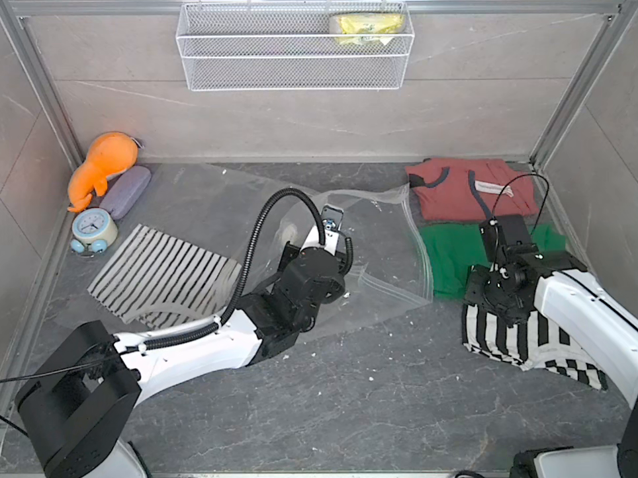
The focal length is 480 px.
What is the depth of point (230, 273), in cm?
101.1
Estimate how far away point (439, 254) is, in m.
1.02
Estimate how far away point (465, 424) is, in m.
0.83
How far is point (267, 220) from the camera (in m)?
0.60
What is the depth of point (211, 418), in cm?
83.5
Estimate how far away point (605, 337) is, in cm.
50.5
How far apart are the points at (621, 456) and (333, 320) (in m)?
0.41
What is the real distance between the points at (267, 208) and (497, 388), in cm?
58.5
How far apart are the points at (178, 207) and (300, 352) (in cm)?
44.8
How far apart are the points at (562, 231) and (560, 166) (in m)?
0.17
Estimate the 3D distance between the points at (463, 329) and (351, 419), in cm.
28.2
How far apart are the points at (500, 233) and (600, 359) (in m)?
0.23
